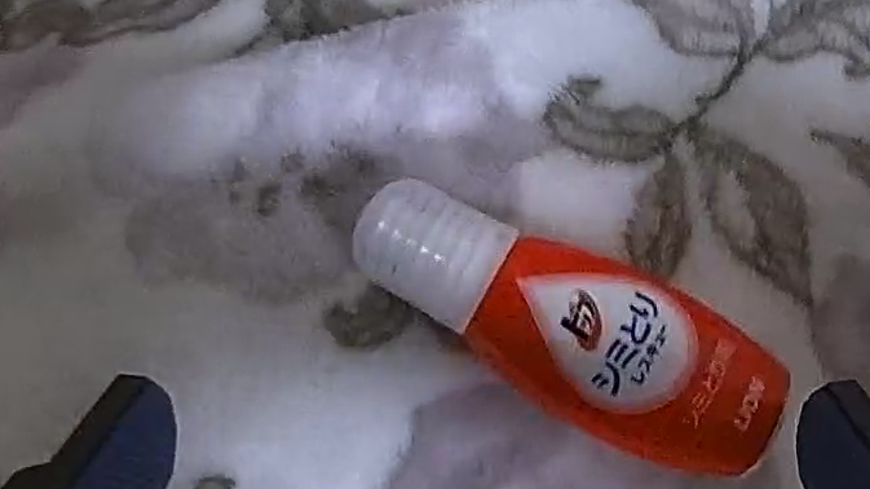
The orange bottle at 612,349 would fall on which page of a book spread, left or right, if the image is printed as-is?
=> right
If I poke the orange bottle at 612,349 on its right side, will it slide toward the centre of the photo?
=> yes
